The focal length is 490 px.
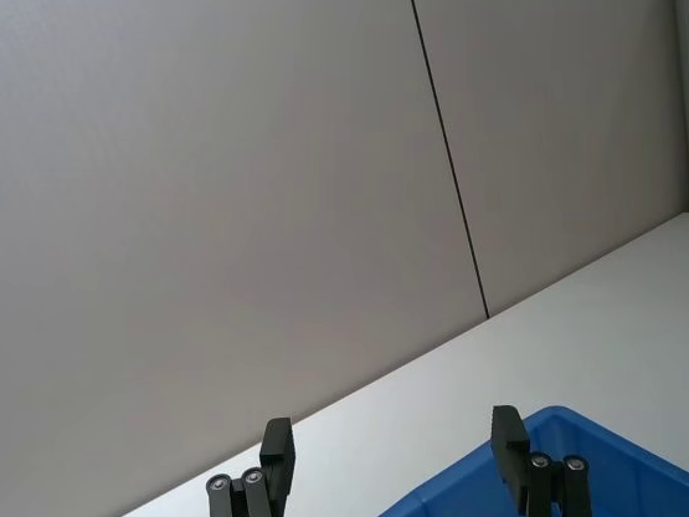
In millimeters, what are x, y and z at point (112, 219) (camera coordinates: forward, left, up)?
(451, 210, 35)

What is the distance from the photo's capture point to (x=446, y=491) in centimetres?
29.8

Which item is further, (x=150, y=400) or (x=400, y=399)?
(x=400, y=399)

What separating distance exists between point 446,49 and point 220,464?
518mm

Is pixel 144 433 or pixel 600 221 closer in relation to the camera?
pixel 144 433

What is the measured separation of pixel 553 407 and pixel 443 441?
0.135 meters

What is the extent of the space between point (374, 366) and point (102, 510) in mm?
308

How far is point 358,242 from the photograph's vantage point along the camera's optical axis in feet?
1.799

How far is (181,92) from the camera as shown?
461 mm

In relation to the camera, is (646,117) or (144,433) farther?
(646,117)

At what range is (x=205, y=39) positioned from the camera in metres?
0.462

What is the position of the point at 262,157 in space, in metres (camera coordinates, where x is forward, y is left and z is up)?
(0.497, 0.082, 0.102)

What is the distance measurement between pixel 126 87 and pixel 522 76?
1.486 ft

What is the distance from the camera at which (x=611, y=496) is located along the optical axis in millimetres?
308

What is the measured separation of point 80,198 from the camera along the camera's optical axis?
17.30 inches

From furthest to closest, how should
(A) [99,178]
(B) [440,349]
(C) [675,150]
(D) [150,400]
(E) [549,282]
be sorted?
(C) [675,150] → (E) [549,282] → (B) [440,349] → (D) [150,400] → (A) [99,178]

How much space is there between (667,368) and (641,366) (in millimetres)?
22

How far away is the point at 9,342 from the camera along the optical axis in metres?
0.423

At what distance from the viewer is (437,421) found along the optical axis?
470 mm

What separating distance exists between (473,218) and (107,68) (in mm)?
422

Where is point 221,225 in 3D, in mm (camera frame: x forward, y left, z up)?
(487, 120, 32)

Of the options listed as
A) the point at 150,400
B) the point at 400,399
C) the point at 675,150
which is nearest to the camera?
the point at 150,400

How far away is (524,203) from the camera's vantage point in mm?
635
